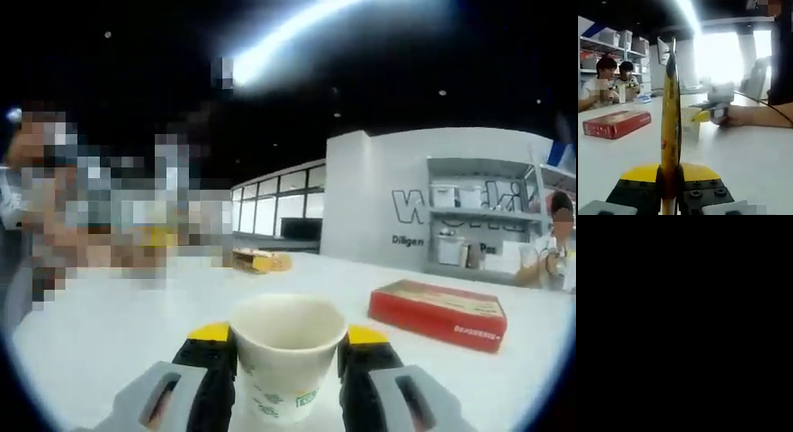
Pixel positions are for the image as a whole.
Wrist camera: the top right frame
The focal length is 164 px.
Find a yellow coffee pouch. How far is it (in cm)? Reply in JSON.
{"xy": [670, 133], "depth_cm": 10.0}
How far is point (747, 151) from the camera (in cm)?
30.7
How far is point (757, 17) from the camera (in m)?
4.410
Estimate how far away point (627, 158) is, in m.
0.328
